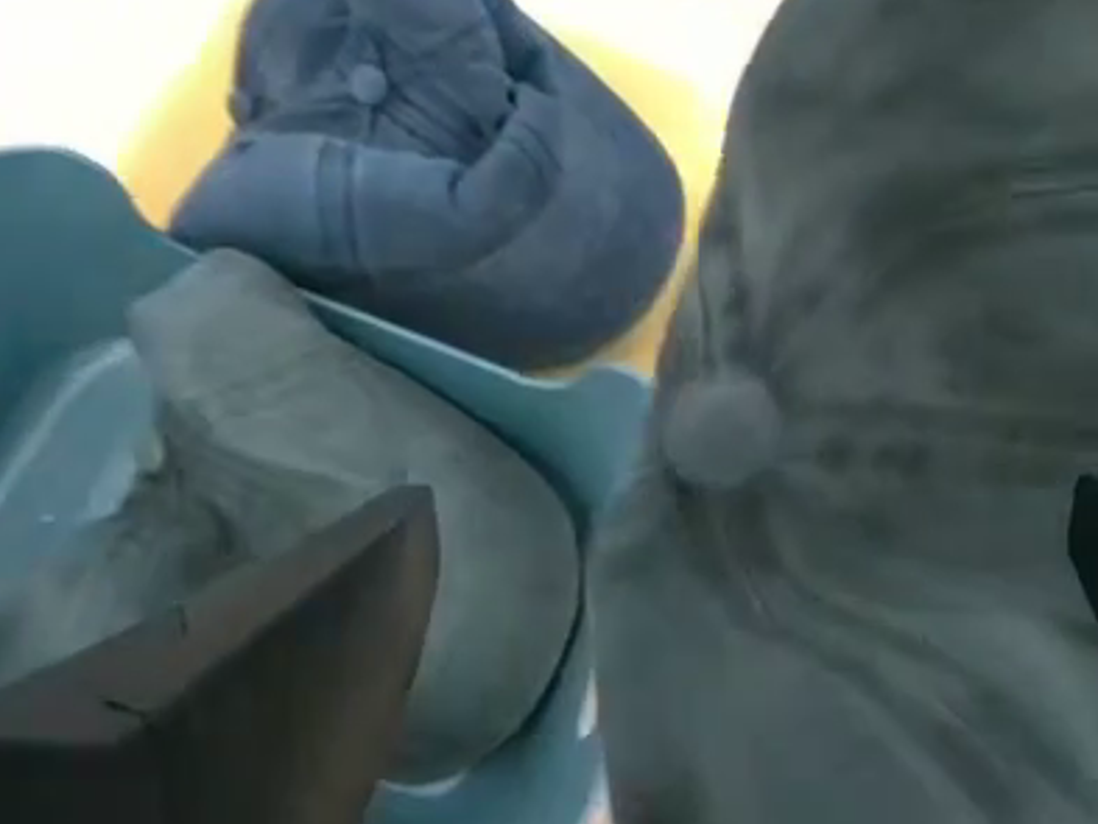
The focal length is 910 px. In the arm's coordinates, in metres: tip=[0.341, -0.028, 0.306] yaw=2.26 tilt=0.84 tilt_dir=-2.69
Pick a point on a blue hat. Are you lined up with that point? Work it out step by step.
Blue hat: pixel (431, 152)
Going straight down, the gripper lands at: (507, 708)
Error right in the image ≈ -0.054 m
Error up in the image ≈ 0.202 m
Image right, in the arm's axes = (cos(yaw), sin(yaw)) = (cos(2.26), sin(2.26)) = (-0.636, 0.772)
Image up, in the arm's axes = (-sin(yaw), cos(yaw)) = (-0.772, -0.636)
Move = error right × image right + error up × image up = -0.054 × (-0.636, 0.772) + 0.202 × (-0.772, -0.636) = (-0.122, -0.170) m
Goal = tip + move = (0.341, -0.028) + (-0.122, -0.170) = (0.219, -0.198) m
Length of the move = √((-0.122)² + (-0.170)²) = 0.209 m
Lined up (within 0.02 m)? 0.209 ≥ 0.02, so no
